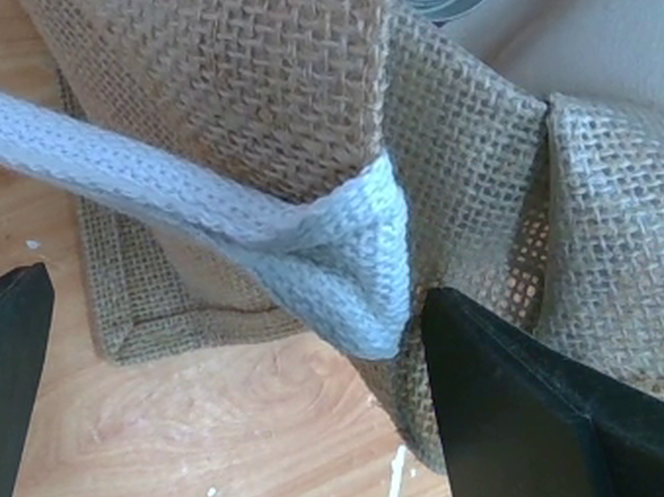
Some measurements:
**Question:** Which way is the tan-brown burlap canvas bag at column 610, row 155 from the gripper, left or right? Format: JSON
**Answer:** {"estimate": "right"}

